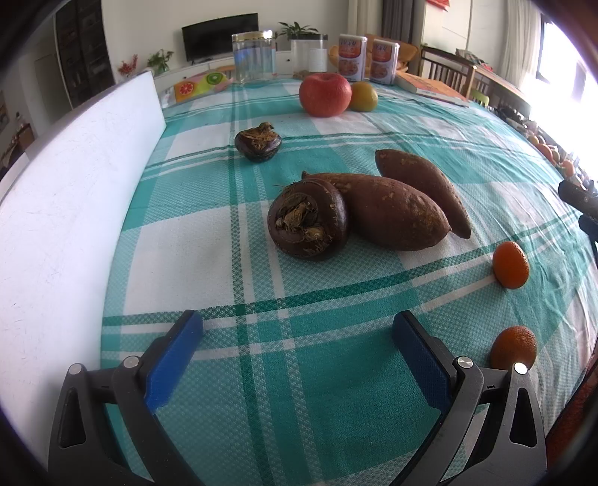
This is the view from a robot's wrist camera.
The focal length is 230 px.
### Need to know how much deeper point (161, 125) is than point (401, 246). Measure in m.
~0.134 m.

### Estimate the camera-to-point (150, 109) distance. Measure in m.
~0.214 m.

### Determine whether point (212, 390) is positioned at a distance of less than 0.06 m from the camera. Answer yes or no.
No.

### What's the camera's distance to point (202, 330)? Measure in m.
~0.106 m.

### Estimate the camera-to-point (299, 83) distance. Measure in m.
~0.386 m.

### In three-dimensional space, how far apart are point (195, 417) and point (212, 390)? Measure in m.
~0.018 m.

